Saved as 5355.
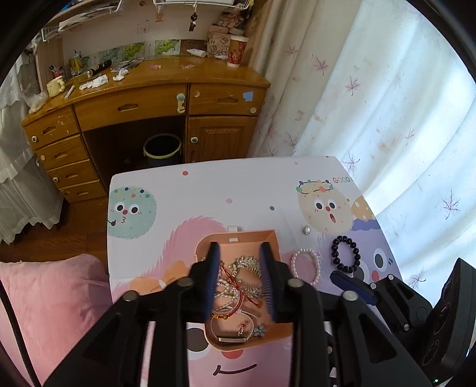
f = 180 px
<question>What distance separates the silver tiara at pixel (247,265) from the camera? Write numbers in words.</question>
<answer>eleven inches</answer>
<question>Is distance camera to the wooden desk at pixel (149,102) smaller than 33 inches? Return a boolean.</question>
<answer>true</answer>
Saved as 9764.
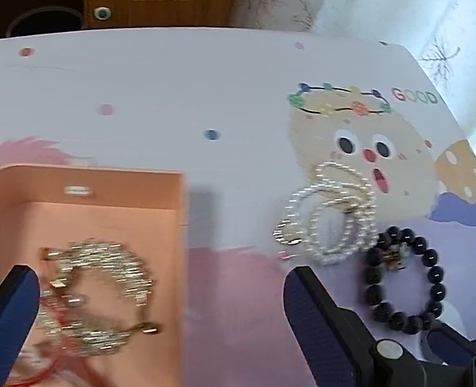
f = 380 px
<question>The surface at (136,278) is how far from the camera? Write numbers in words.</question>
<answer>nine inches</answer>
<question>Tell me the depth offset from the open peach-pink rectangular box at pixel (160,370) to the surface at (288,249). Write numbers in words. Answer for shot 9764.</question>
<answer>three inches</answer>
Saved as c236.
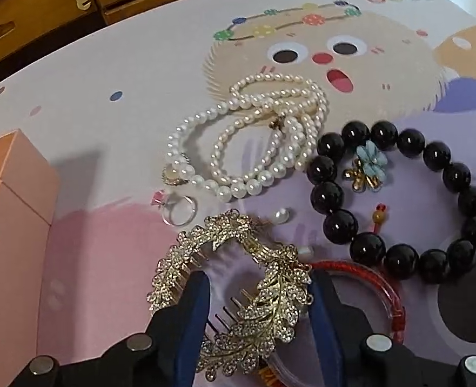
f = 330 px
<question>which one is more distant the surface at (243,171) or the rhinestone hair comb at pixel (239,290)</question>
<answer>the surface at (243,171)</answer>
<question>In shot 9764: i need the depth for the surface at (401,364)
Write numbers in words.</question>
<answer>three inches</answer>
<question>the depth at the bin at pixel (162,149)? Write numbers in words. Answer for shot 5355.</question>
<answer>forty-two inches</answer>
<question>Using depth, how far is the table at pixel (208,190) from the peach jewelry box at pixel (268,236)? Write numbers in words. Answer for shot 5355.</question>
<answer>six inches</answer>
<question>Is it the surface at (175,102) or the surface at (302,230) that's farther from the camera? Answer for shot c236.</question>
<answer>the surface at (175,102)</answer>
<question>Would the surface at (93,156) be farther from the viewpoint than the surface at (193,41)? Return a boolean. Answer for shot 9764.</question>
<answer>false</answer>
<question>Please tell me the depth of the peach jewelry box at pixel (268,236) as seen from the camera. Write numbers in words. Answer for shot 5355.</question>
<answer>twelve inches</answer>
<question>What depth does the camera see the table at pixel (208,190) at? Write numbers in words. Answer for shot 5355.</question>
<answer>fifteen inches</answer>
